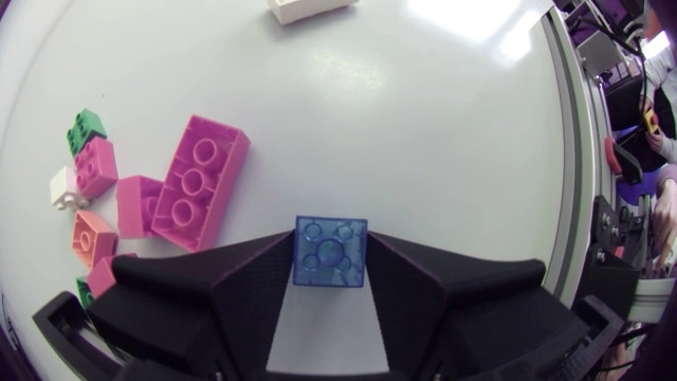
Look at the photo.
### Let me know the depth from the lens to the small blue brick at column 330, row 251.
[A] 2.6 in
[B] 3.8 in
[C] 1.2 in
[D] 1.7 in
B

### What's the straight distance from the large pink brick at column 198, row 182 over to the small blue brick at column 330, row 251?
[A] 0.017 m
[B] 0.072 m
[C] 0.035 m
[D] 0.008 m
B

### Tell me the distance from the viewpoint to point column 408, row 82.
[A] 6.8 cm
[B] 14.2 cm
B

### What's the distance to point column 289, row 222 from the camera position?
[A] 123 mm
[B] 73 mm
A

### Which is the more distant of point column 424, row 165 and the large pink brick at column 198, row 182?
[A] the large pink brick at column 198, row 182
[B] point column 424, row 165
B

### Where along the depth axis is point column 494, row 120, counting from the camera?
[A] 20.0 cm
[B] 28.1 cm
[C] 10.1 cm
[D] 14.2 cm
D

